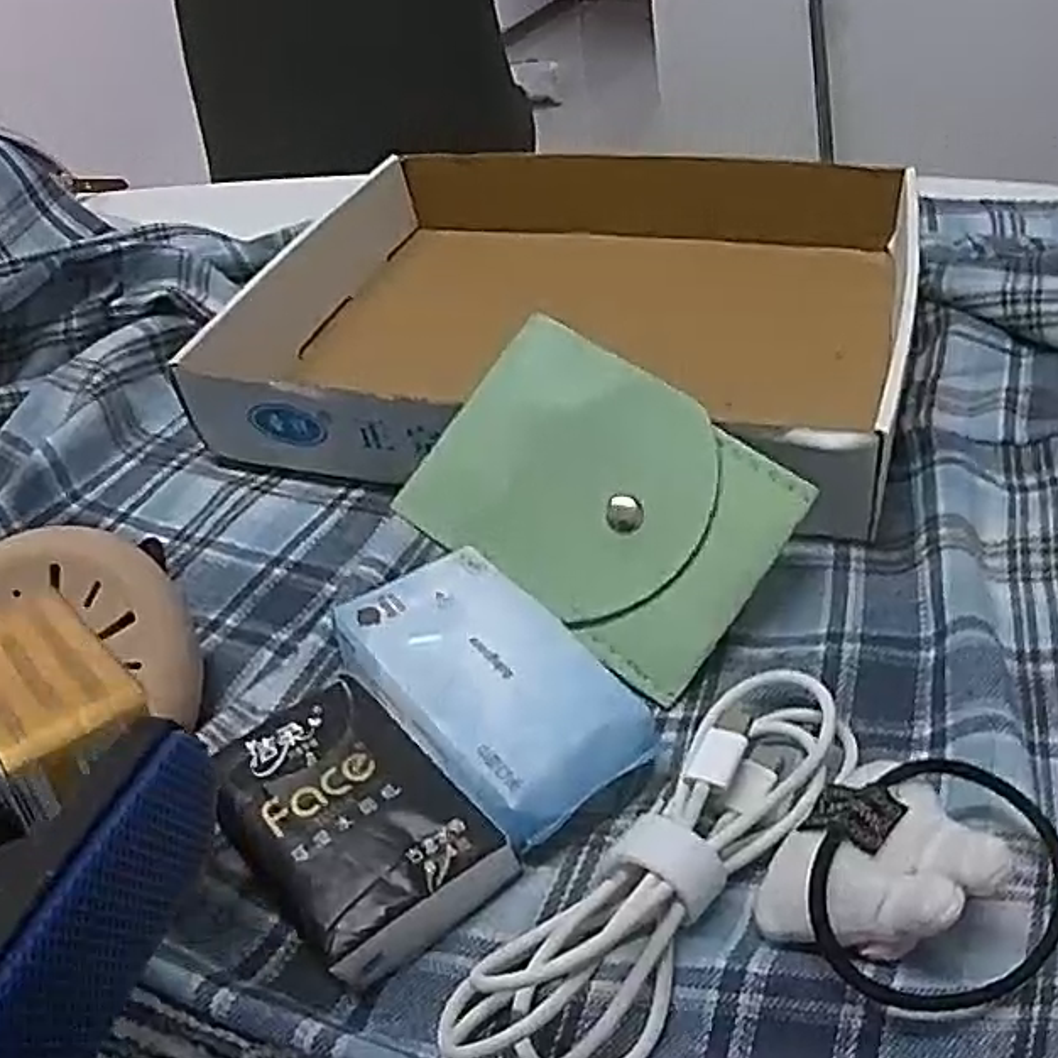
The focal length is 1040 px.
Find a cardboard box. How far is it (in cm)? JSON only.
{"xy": [761, 288], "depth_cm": 41.8}
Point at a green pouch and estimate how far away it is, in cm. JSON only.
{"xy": [592, 479], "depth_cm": 27.6}
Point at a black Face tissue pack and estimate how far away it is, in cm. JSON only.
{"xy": [367, 845], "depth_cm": 20.0}
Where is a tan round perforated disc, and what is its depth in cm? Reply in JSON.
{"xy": [114, 585], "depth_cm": 24.8}
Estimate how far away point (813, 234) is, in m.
0.436
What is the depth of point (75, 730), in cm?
16.2
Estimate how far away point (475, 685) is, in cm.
23.0
